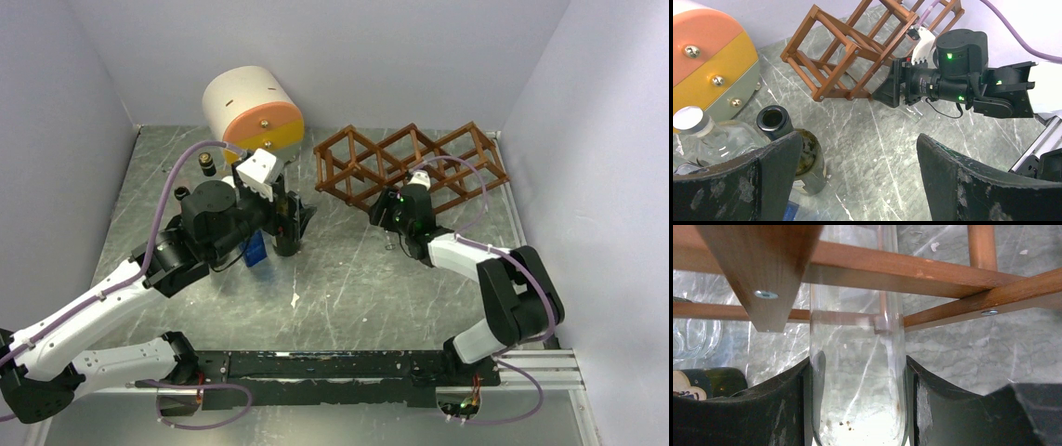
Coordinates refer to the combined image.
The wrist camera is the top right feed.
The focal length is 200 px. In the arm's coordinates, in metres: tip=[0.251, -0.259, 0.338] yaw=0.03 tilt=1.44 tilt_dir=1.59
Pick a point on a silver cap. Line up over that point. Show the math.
Silver cap: at (691, 122)
Spot straight below the gripper: (844, 198)
Offset right in the picture ~ -0.196 m
Offset up in the picture ~ 0.047 m
Picture right, in the arm's axes = (cos(yaw), sin(yaw)) = (cos(0.03), sin(0.03)) = (1.000, 0.030)
Picture up, in the arm's axes = (-sin(yaw), cos(yaw)) = (-0.030, 1.000)
Move = offset right * picture right + offset up * picture up = -0.196 * (1.000, 0.030) + 0.047 * (-0.030, 1.000) = (-0.197, 0.041) m
Goal = tip + move = (0.251, -0.259) + (-0.197, 0.041) = (0.054, -0.218) m
Distance to move = sqrt((-0.197)**2 + 0.041**2) = 0.201 m
Lined up before moving (within 0.02 m)? 0.201 >= 0.02, so no
